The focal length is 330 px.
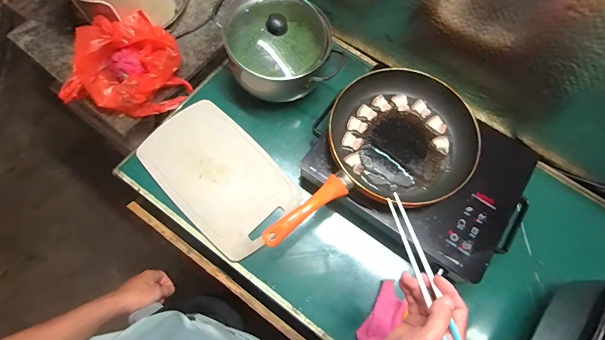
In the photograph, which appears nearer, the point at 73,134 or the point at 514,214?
the point at 514,214

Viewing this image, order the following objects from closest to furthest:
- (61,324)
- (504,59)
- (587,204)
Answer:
(61,324), (504,59), (587,204)

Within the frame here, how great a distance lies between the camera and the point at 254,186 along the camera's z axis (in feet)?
2.29

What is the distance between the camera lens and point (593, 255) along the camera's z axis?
0.69 m

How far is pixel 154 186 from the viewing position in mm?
696

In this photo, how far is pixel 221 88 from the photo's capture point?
80.2cm

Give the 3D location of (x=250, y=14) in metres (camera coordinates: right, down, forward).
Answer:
(-0.108, -0.325, 0.689)

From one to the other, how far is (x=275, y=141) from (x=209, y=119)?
155 mm

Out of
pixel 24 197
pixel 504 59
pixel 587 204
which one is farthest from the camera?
pixel 24 197

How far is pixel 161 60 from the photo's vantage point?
74.1cm

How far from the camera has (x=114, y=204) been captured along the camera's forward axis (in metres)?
1.64

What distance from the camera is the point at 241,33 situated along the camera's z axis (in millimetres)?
672

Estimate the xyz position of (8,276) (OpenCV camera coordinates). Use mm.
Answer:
(-1307, 474, 1461)

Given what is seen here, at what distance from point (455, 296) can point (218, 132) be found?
1.804 feet

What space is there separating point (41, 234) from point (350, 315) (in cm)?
162.1

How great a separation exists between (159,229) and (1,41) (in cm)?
173.8

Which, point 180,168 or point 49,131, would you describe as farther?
point 49,131

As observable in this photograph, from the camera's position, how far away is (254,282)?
0.65m

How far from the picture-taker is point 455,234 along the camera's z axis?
2.031 feet

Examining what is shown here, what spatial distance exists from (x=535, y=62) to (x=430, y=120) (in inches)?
7.96

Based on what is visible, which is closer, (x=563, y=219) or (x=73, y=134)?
(x=563, y=219)

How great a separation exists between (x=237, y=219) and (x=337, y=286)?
240 mm

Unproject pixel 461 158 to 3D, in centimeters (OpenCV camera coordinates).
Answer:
(32.1, -2.3, 66.7)
